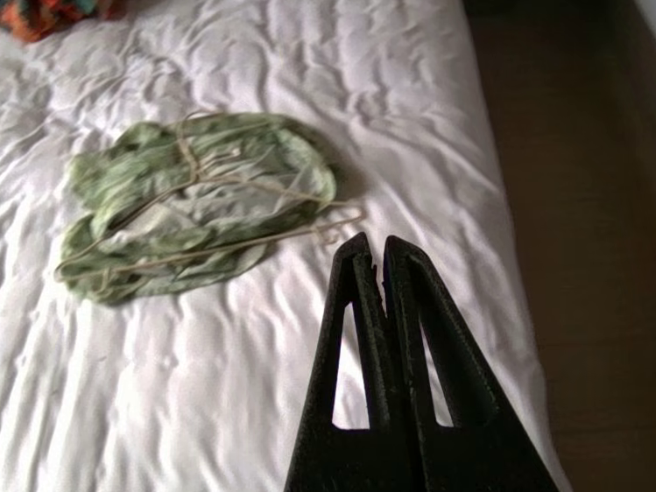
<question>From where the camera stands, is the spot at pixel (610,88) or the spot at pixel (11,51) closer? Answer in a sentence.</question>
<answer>Out of the spot at pixel (610,88) and the spot at pixel (11,51), closest to the camera is the spot at pixel (11,51).</answer>
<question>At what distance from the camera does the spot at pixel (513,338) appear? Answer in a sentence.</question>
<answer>The spot at pixel (513,338) appears at a camera distance of 68.3 cm.</answer>
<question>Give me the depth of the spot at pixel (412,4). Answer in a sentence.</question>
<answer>The camera sees the spot at pixel (412,4) at a depth of 101.5 cm.</answer>
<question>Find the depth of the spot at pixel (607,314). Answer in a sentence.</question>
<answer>Looking through the camera, the spot at pixel (607,314) is about 137.7 cm away.</answer>
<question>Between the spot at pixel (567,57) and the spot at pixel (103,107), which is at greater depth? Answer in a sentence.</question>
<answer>Of the spot at pixel (567,57) and the spot at pixel (103,107), the more remote from the camera is the spot at pixel (567,57).</answer>
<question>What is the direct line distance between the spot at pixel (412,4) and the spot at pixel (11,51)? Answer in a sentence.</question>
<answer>The real-world distance between the spot at pixel (412,4) and the spot at pixel (11,51) is approximately 71.4 cm.</answer>
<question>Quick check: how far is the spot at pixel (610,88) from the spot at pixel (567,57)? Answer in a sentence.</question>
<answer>The actual distance between the spot at pixel (610,88) and the spot at pixel (567,57) is close to 18.5 cm.</answer>
